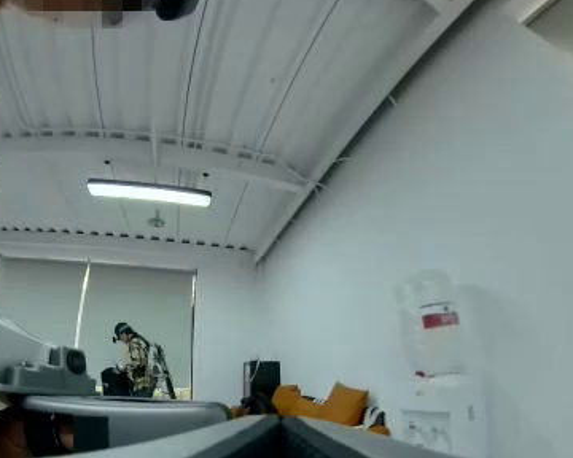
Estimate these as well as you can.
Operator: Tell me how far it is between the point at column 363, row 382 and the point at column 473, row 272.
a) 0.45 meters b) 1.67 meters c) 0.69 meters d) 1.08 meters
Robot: d) 1.08 meters
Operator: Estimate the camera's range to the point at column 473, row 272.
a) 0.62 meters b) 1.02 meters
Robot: b) 1.02 meters
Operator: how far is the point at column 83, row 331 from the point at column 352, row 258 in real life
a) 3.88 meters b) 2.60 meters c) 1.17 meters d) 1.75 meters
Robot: a) 3.88 meters
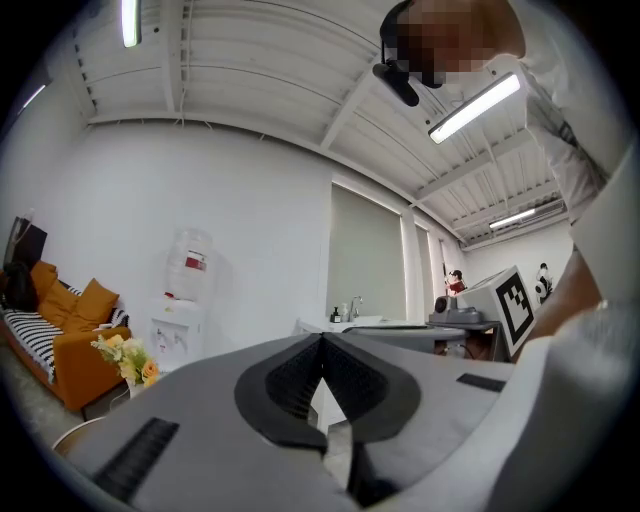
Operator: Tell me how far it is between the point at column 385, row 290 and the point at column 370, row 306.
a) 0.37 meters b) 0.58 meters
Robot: a) 0.37 meters
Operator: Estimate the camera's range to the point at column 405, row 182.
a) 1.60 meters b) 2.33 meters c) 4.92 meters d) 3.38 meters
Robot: b) 2.33 meters
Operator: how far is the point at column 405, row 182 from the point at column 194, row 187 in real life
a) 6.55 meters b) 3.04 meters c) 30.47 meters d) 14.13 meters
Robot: b) 3.04 meters
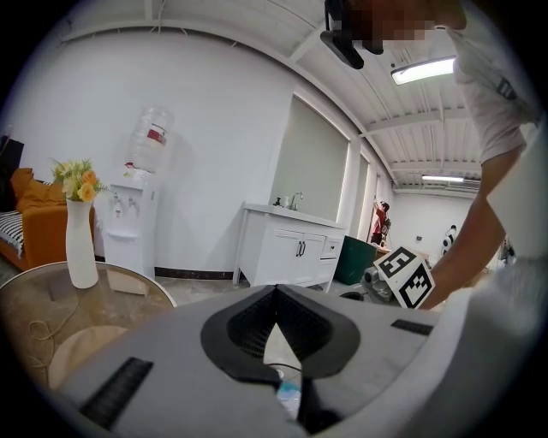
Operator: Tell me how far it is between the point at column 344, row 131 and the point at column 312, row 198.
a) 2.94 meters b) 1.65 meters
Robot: b) 1.65 meters
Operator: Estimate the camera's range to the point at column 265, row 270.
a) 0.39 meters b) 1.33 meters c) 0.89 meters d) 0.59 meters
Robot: c) 0.89 meters
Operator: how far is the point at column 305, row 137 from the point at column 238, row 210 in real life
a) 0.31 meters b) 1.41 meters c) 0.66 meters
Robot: b) 1.41 meters
